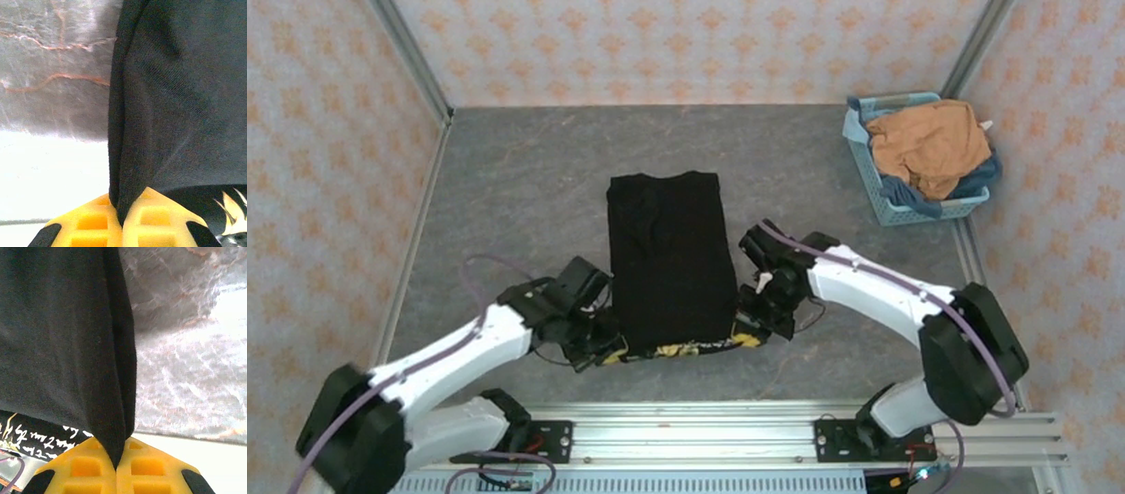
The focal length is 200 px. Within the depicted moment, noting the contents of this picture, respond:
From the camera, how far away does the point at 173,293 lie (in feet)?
0.33

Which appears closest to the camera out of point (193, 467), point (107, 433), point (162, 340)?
point (193, 467)

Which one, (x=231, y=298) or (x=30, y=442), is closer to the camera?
(x=231, y=298)

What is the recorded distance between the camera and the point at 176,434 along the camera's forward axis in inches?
7.24

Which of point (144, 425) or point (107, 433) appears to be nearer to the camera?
point (107, 433)

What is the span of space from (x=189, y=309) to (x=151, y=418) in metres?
0.11

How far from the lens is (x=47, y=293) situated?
11.3 centimetres

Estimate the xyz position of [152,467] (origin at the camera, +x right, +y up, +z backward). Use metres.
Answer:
(0.010, -0.034, -0.072)

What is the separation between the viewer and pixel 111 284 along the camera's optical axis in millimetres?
103

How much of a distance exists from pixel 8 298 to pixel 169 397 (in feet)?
0.42

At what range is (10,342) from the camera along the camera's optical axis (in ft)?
0.49

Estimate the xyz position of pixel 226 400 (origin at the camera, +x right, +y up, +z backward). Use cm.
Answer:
(6.8, -2.0, -13.7)

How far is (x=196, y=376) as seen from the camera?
0.13 metres

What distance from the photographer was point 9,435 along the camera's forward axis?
0.653 feet

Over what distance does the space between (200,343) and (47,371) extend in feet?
0.36

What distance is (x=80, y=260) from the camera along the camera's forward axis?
0.312ft

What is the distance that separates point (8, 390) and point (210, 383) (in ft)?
0.54

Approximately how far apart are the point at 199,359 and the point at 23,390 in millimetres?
142

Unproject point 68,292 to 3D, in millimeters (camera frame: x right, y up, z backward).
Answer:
(-29, 41, -105)

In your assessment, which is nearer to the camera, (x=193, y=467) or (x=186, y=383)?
(x=193, y=467)

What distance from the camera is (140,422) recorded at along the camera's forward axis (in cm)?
18.9

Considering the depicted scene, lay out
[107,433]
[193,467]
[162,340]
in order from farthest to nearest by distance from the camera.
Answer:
[162,340]
[107,433]
[193,467]

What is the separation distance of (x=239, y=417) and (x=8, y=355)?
7.08 inches
